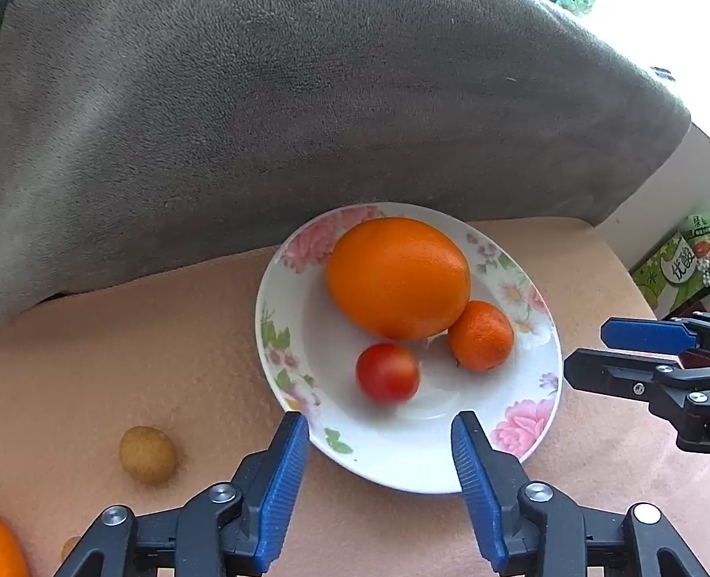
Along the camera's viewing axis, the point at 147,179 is 0.128 m out.
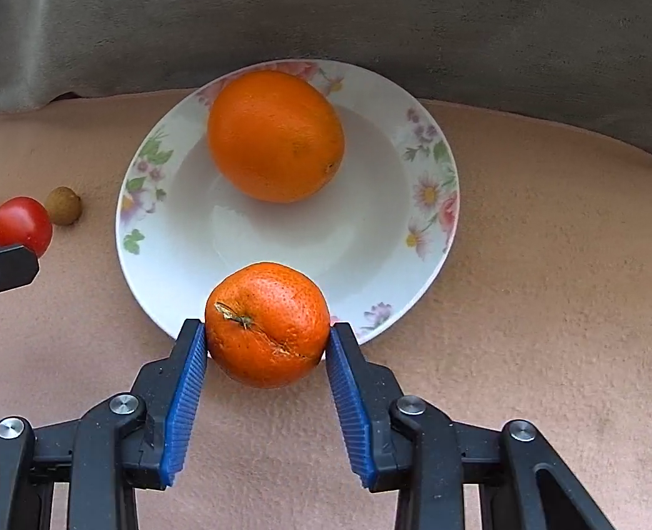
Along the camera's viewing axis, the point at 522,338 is 0.175 m out.
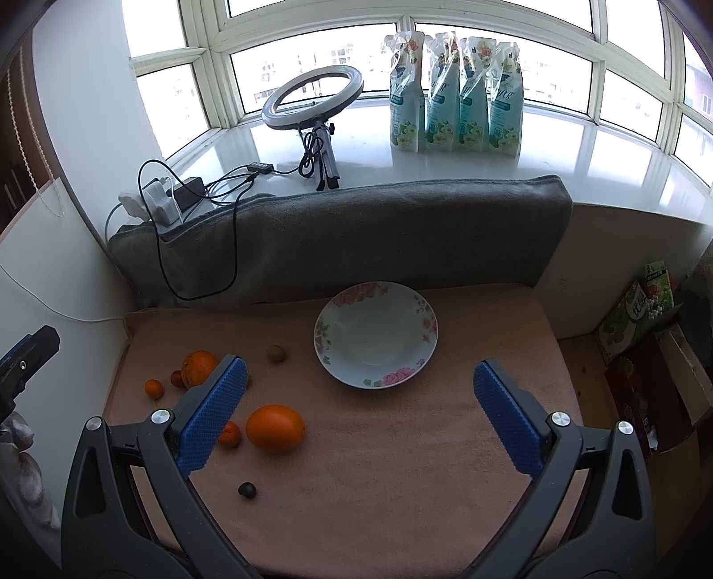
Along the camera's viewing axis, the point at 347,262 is 0.390 m out.
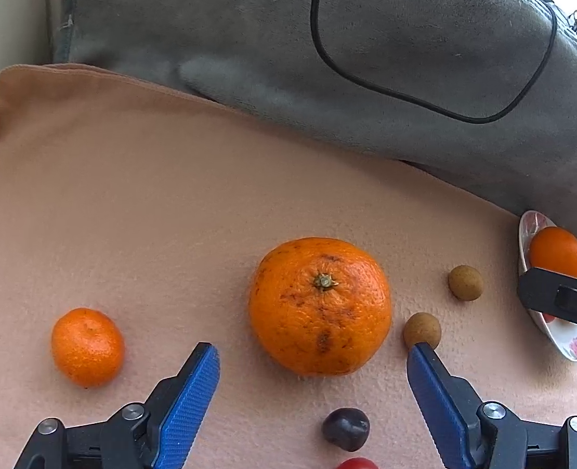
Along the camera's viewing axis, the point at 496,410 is 0.061 m out.
